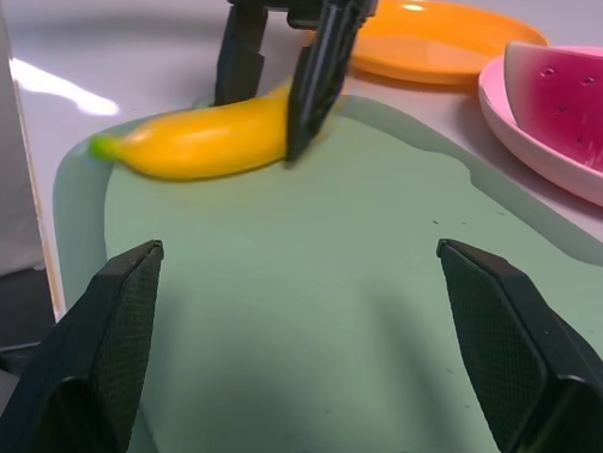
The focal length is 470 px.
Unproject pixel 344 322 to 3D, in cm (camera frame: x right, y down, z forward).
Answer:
(1.6, 3.5, 17.5)

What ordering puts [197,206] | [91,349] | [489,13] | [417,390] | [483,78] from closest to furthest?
[91,349] < [417,390] < [197,206] < [483,78] < [489,13]

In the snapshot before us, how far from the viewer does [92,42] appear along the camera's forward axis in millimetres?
373

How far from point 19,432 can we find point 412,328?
0.451 feet

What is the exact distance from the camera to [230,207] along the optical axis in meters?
0.221

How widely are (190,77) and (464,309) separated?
0.282 meters

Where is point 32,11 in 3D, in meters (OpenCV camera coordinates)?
(-0.251, -0.202, 0.419)

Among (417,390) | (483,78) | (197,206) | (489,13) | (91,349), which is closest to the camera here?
(91,349)

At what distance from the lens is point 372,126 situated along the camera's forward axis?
29.3cm

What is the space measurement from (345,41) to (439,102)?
113 millimetres

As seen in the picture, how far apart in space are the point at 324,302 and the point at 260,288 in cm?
2.5

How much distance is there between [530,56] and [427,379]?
0.582 feet

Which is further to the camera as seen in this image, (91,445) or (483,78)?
(483,78)

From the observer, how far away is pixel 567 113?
0.245m

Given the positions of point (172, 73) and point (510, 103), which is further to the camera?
point (172, 73)

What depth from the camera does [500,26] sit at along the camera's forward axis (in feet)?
1.361

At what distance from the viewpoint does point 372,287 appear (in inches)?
7.49

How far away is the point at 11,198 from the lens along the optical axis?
2.896 ft

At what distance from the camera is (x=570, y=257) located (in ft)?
0.690

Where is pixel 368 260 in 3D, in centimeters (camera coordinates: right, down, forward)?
(2.8, 1.4, 20.1)

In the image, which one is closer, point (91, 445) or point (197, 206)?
point (91, 445)

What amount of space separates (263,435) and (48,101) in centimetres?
25.6

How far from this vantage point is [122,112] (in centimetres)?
28.7
